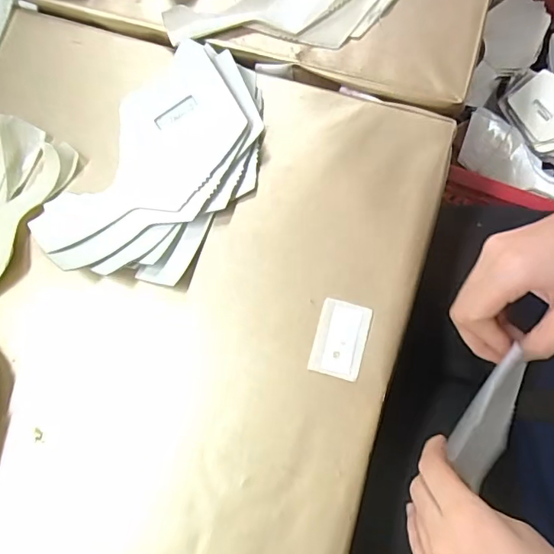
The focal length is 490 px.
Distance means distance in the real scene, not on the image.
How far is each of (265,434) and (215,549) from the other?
0.079m

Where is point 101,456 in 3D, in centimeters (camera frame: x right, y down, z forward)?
(-12.2, 12.5, 34.4)

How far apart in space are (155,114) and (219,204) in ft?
0.283

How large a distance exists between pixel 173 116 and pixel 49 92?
11.8 cm

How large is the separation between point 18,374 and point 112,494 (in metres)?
0.110

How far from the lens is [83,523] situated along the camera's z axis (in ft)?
1.097

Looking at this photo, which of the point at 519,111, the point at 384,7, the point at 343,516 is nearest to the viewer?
the point at 343,516

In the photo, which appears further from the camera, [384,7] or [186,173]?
[384,7]

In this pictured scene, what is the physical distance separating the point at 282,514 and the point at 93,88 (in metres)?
0.366

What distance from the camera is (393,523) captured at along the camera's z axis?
476 mm

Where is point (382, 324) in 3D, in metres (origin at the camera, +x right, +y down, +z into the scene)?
(0.077, 0.035, 0.358)

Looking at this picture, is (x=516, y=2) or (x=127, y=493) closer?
(x=127, y=493)

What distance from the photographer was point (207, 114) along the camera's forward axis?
373mm

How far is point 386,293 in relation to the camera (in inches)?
14.33

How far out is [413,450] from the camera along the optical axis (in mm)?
495

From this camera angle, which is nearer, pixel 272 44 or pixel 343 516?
pixel 343 516

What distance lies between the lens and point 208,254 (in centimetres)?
37.9

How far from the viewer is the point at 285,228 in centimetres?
38.4

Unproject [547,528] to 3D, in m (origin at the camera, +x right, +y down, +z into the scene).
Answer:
(0.202, 0.188, 0.367)

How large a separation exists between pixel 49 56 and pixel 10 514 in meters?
0.360

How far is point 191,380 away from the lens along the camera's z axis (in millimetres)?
350

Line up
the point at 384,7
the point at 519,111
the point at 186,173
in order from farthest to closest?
the point at 519,111 → the point at 384,7 → the point at 186,173

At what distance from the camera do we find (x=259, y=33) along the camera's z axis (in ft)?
1.342
